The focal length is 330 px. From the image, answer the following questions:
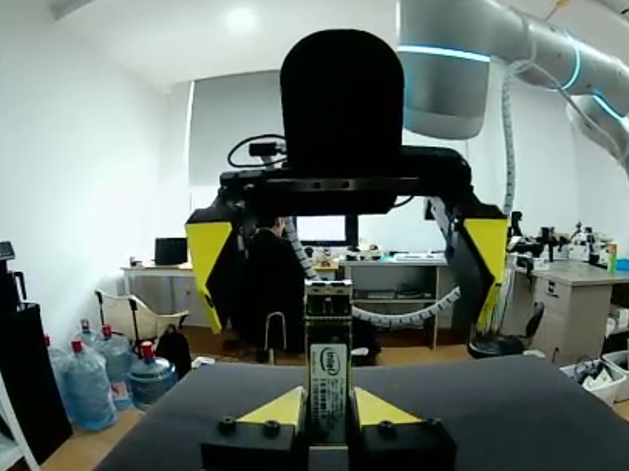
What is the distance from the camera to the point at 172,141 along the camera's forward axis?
3.015 meters

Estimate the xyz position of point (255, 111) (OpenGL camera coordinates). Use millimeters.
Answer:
(-561, 1186, -2919)

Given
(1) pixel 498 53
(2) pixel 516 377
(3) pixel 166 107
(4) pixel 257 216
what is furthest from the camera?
(3) pixel 166 107

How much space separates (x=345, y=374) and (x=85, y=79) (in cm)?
269.2

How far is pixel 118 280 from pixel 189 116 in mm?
1740

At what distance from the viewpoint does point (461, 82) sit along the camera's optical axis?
0.256 meters

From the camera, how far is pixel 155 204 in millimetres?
2883

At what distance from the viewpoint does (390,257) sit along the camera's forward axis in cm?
253.9

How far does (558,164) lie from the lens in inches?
99.09

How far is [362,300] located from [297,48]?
2471 mm

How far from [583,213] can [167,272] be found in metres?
3.790

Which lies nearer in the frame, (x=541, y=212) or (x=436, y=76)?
(x=436, y=76)

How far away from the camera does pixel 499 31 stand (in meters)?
0.234

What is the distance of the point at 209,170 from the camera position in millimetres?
2989

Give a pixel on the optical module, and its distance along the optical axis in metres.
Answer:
(326,368), 0.094 metres

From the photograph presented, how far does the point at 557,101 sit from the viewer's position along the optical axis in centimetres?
251.1

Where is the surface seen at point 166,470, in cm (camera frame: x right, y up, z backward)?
(-16.9, -25.3, -26.2)

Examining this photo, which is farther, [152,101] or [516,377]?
[152,101]
